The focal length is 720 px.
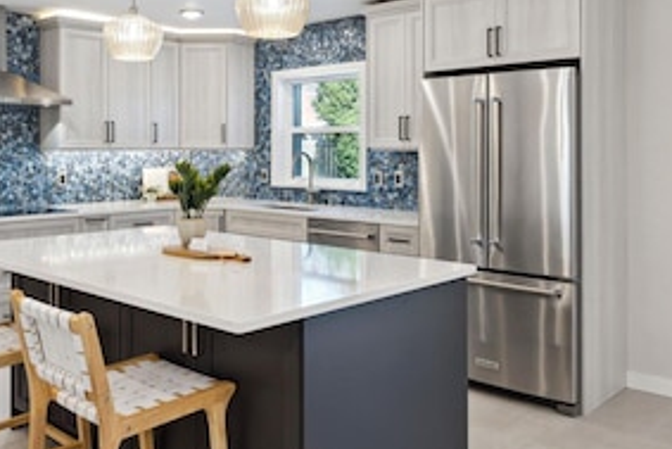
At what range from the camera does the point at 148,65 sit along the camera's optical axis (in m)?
5.89

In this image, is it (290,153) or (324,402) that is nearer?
(324,402)

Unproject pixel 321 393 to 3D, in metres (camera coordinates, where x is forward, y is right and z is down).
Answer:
(2.35, -0.06, 0.52)

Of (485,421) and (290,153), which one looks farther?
(290,153)

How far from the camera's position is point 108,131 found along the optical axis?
5674 mm

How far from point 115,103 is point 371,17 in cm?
218

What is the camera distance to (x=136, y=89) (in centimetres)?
582

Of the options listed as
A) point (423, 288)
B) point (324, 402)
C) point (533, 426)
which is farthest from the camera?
point (533, 426)

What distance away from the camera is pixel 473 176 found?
432 cm

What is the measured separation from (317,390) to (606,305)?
2.54 meters

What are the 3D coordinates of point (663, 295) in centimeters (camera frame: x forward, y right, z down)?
(448, 184, 38)

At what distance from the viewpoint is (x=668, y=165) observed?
14.4 ft

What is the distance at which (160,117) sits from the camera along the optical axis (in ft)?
19.8

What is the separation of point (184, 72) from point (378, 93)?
6.19ft

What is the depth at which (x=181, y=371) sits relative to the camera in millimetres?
2482

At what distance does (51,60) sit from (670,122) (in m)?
4.30

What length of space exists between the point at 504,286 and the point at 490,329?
0.88ft

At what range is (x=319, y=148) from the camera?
249 inches

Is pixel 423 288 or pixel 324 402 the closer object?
pixel 324 402

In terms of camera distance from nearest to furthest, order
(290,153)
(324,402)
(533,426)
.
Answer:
(324,402) → (533,426) → (290,153)

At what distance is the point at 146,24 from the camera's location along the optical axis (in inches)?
126

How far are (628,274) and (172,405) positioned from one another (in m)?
3.24

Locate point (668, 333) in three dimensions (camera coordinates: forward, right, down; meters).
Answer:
(4.49, 1.86, 0.60)
